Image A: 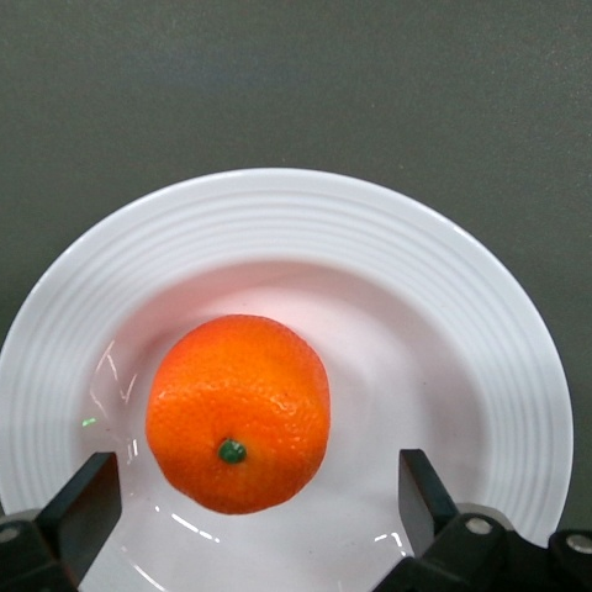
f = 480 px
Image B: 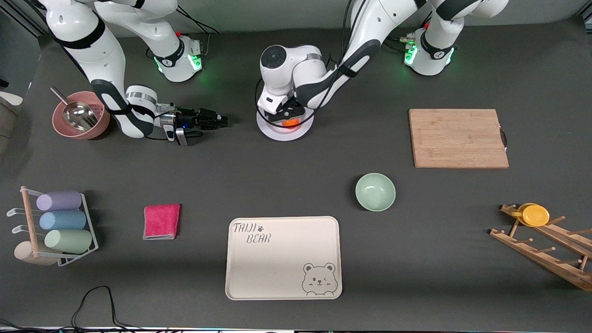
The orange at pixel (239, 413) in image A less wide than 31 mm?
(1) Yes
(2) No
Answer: 2
